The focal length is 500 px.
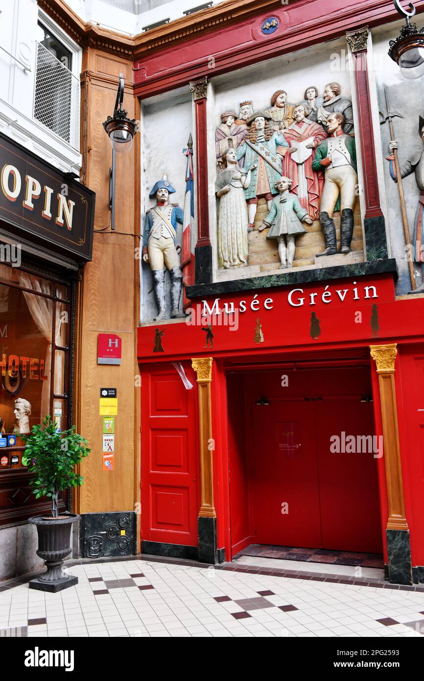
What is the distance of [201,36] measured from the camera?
6.89 m

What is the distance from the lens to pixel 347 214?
580cm

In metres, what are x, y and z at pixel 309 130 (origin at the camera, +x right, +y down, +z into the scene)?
(1.22, -2.65, 6.25)

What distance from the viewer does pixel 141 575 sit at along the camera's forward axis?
216 inches

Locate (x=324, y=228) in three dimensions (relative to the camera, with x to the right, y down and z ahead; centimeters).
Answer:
(134, -134, 594)

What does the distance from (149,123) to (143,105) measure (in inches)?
11.1

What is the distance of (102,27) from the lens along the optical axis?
7152 millimetres

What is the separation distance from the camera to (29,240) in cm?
571

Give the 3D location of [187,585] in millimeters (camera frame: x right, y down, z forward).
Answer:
(-255, 2523, 5113)

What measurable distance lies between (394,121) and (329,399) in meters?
3.49

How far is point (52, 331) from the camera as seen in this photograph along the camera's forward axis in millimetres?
6316

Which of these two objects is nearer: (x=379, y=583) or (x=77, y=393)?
(x=379, y=583)

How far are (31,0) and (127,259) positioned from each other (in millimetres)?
3334

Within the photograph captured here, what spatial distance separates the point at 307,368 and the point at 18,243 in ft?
12.6

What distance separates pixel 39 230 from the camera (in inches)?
221

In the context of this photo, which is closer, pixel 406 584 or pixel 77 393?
pixel 406 584

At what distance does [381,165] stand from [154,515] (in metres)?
5.10

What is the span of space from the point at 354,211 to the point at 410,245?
780 mm

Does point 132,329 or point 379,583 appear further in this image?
point 132,329

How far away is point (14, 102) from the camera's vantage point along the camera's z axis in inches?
227

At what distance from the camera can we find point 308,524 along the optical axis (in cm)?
651
